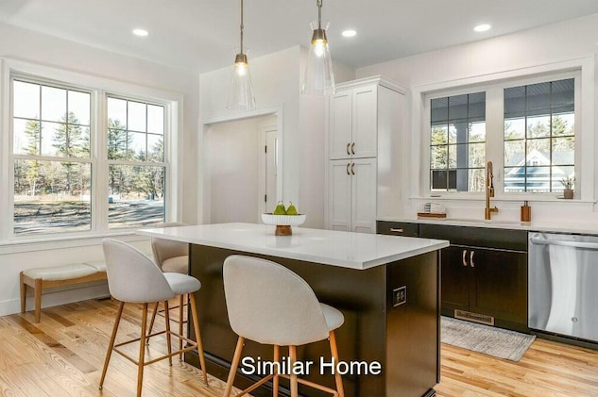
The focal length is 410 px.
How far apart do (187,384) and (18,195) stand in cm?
285

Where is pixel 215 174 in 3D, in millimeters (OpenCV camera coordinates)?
(-1144, -325, 5692)

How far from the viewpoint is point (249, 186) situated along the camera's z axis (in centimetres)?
628

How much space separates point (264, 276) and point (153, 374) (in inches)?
58.7

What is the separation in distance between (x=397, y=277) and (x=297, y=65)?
3021mm

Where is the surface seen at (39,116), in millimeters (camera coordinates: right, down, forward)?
(-2656, -840, 4229)

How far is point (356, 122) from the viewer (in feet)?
14.6

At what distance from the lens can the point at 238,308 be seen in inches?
72.4

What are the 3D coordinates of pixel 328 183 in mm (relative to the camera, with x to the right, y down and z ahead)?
(333, -172, 4695)

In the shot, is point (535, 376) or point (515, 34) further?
point (515, 34)

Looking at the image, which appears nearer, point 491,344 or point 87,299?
point 491,344

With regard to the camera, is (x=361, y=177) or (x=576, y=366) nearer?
(x=576, y=366)

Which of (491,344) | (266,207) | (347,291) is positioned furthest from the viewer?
(266,207)

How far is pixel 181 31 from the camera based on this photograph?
4.00m

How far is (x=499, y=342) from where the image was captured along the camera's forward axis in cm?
327

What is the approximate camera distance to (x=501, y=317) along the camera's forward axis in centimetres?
358

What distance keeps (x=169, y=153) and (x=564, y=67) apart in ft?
14.4

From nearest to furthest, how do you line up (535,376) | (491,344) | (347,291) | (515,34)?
(347,291), (535,376), (491,344), (515,34)

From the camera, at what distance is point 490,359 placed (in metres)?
2.96

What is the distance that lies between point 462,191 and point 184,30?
3.27 meters

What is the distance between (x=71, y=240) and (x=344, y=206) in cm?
294

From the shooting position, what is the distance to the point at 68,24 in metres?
3.87

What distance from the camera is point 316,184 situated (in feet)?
15.1
